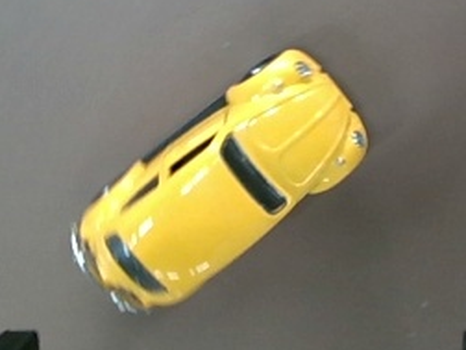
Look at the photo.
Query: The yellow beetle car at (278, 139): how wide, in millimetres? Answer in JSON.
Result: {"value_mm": 46}
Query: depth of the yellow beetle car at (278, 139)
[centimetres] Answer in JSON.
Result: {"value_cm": 23.3}
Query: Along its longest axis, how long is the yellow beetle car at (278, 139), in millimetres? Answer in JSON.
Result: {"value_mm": 108}
